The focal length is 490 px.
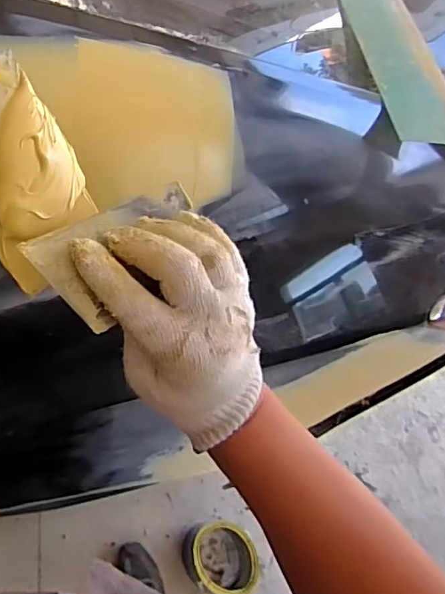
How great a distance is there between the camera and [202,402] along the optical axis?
0.338m

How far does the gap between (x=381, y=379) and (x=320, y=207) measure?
19.72 inches

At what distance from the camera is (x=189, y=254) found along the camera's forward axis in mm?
311

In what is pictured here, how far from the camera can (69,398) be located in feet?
1.787

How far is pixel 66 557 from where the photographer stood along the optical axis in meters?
1.380

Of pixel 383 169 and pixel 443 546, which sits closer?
pixel 383 169

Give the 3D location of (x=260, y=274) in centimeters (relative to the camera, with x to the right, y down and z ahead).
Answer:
(3.7, -3.3, 59.7)

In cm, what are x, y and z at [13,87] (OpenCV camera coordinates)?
(-14.5, -14.8, 30.4)

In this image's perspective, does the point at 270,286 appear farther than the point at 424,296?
No

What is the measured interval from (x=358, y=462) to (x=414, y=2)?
2042 millimetres

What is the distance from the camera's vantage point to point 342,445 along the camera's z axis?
1.792m

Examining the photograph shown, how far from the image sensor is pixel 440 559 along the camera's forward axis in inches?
68.91

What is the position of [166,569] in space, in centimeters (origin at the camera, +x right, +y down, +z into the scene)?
(-16.8, 67.4, 142.4)

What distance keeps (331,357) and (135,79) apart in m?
0.419

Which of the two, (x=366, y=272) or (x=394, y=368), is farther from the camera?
(x=394, y=368)

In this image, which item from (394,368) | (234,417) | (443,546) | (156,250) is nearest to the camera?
(156,250)

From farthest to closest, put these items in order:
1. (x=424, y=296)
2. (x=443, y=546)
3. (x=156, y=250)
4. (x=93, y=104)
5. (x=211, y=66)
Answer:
1. (x=443, y=546)
2. (x=424, y=296)
3. (x=211, y=66)
4. (x=93, y=104)
5. (x=156, y=250)

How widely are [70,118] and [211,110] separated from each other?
147 mm

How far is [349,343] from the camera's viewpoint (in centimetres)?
67.7

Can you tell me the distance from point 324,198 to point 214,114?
17.8 cm

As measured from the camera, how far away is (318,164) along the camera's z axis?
0.578 metres

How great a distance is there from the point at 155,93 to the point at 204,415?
290 mm

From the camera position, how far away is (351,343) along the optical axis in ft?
2.255
